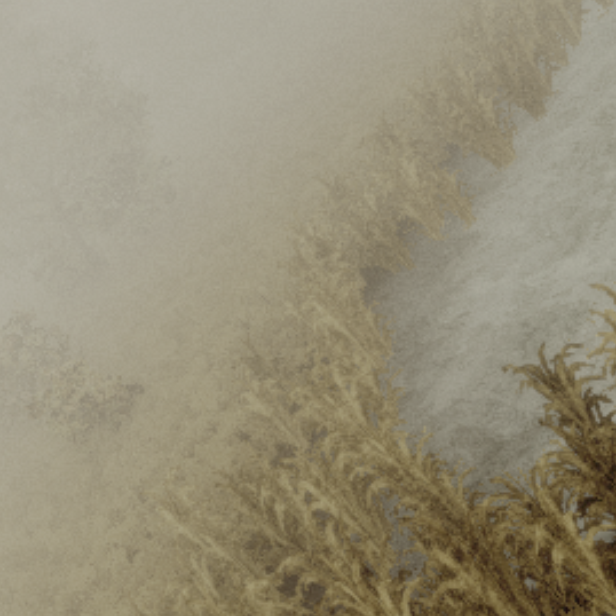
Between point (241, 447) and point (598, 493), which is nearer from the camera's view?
point (598, 493)

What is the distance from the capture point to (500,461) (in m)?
9.81

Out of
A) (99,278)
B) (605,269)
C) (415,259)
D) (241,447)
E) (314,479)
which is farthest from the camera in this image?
(99,278)

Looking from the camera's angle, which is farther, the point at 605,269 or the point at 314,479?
the point at 605,269

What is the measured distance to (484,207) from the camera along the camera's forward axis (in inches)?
581

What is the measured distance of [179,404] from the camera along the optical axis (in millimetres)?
15414

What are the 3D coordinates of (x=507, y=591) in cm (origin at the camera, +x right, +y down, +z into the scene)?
(148, 221, 665)

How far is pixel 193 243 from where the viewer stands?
2384 centimetres

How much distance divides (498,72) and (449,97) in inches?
44.5

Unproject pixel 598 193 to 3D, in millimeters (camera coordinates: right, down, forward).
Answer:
(4472, -1931, 12898)

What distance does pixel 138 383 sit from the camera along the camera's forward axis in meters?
18.2

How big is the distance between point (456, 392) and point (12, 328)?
14.1 m

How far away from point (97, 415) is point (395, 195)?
8.15 m

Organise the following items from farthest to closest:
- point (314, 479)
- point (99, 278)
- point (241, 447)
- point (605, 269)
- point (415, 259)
point (99, 278), point (415, 259), point (241, 447), point (605, 269), point (314, 479)

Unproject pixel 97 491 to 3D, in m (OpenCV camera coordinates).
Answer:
(-4.36, 3.70, 14.88)

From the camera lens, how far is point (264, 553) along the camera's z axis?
10365 millimetres

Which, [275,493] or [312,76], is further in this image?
[312,76]

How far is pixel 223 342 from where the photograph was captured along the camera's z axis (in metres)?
15.8

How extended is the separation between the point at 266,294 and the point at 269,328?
1911mm

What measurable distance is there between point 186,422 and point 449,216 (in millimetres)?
6575

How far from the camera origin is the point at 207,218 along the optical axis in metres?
24.9

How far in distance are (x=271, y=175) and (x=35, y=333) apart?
9.21 metres
